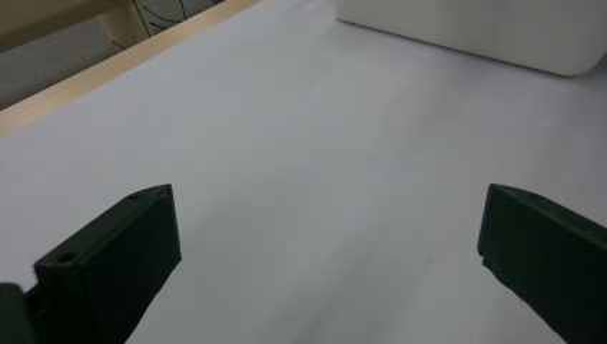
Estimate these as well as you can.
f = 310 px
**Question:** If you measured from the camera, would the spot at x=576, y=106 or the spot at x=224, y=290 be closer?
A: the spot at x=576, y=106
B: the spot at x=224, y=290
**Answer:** B

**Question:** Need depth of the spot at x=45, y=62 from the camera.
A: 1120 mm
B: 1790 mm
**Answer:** B

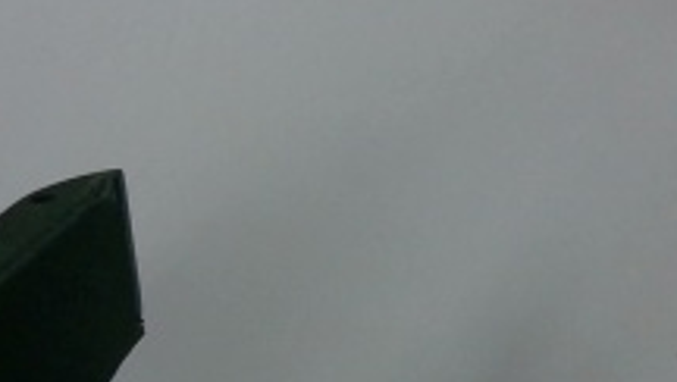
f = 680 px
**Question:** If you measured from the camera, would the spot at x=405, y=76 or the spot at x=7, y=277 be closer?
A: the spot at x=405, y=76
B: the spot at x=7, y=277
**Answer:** B

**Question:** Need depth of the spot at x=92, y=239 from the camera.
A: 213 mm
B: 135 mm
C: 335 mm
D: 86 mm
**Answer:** D

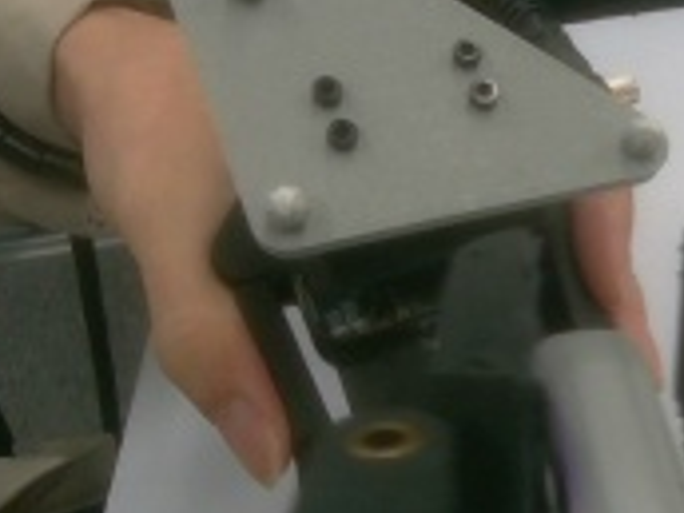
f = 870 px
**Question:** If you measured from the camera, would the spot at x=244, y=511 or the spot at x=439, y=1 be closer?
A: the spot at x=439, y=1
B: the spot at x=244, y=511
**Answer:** A

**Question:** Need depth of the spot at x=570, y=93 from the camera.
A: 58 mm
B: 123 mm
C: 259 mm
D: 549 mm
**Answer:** B

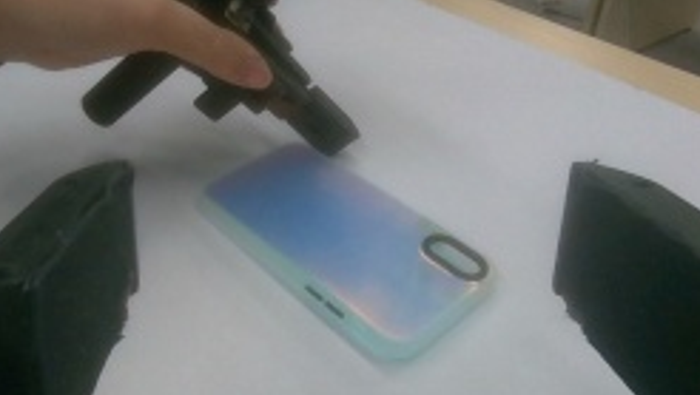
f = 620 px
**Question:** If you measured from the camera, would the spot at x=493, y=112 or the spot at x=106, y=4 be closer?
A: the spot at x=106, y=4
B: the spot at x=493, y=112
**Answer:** A

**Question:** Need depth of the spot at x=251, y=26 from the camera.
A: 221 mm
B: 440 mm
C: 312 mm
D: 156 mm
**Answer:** C

